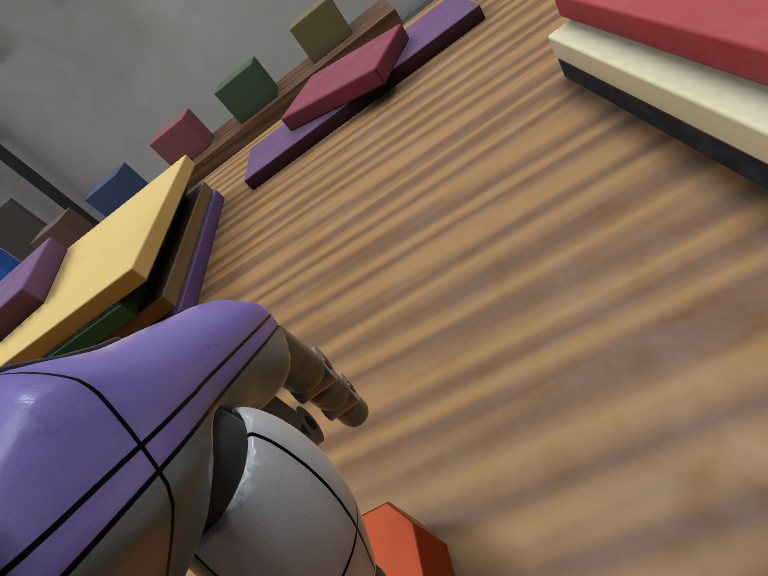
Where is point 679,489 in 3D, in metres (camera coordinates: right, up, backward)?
(0.134, -0.091, -0.217)

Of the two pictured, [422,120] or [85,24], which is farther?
[85,24]

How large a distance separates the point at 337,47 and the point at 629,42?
1.552 m

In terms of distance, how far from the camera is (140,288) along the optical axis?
2.146ft

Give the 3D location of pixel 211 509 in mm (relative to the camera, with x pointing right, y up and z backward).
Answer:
(-28, -36, -79)

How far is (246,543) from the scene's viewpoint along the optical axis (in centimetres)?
8.0

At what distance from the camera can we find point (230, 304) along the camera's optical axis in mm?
126

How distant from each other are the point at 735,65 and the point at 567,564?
0.948 ft

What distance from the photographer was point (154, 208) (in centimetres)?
72.5

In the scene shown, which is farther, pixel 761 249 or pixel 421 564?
pixel 761 249

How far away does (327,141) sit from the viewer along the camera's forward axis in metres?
0.805

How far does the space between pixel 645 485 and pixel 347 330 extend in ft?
0.877

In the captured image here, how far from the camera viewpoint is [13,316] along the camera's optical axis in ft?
2.386

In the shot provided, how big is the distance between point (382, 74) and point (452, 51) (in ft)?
0.376

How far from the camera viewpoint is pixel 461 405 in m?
0.313

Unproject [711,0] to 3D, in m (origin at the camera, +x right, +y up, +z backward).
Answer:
(0.208, 0.183, -0.304)

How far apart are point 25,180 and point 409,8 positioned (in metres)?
3.643

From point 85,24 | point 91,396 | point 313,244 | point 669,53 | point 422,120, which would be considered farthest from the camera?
point 85,24

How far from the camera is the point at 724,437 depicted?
22.0 centimetres

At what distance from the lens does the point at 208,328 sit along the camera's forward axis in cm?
10.3

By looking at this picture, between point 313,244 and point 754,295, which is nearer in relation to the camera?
point 754,295

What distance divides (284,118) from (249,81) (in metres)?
1.028

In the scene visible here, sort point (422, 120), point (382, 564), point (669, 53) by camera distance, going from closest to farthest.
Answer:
point (382, 564)
point (669, 53)
point (422, 120)
